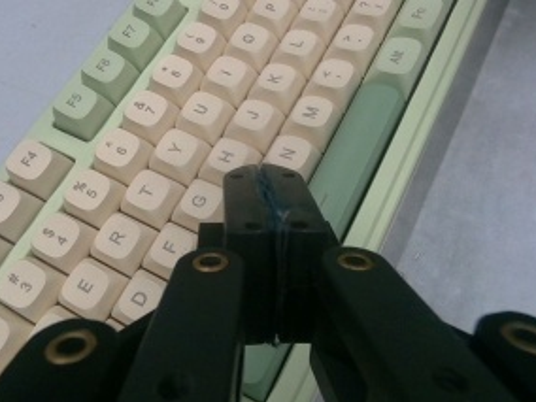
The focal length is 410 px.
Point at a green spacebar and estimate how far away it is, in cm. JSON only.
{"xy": [353, 155], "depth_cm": 13.8}
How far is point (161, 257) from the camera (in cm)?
13.2
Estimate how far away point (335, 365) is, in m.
0.079
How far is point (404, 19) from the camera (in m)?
0.158
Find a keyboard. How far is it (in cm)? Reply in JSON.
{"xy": [219, 85], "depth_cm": 15.6}
